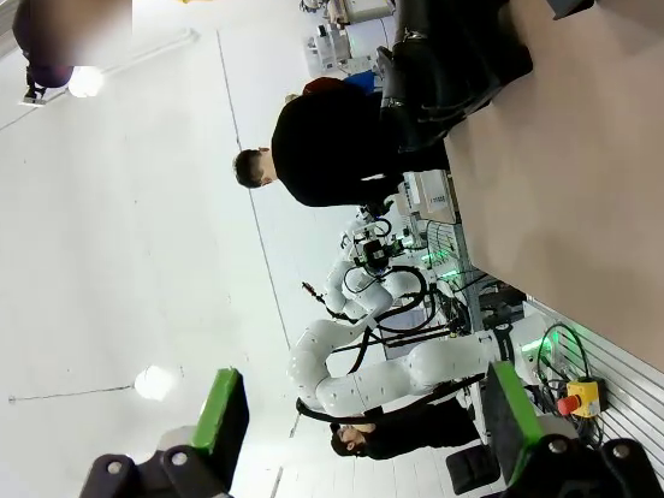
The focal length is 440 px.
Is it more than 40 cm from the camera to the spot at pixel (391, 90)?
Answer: yes
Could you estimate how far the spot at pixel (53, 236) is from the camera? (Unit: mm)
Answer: about 4548 mm
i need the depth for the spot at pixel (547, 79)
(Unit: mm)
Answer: about 512 mm
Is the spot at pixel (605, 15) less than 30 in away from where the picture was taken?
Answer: yes
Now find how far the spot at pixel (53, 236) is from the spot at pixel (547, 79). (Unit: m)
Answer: about 5.444 m
